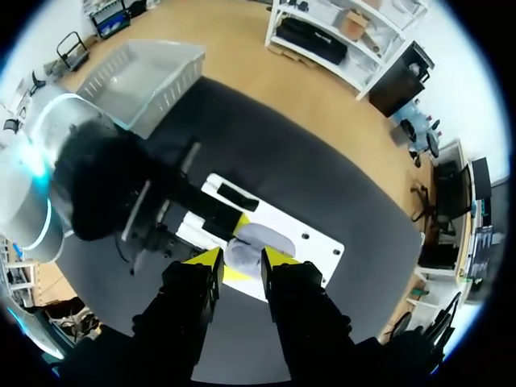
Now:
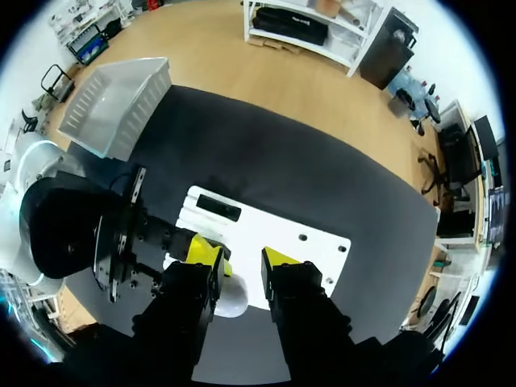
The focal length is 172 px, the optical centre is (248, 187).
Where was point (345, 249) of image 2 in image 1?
[339, 253]
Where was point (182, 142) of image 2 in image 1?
[207, 131]
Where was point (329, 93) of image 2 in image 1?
[336, 112]
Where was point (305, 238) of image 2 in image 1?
[307, 237]
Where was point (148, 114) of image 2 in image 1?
[176, 98]
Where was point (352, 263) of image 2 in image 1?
[344, 267]
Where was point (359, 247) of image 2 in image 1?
[351, 254]
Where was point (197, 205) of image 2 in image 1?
[218, 192]
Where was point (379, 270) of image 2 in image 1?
[365, 278]
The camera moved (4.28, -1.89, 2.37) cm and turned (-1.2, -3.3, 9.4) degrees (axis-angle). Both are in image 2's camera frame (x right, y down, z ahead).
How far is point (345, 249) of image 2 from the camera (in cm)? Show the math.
Same point in image 1: (339, 253)
Lens distortion: too large to triangulate
Depth ≈ 25.1 cm
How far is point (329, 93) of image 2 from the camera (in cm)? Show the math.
Same point in image 1: (336, 112)
Lens distortion: too large to triangulate
Depth ≈ 120.7 cm
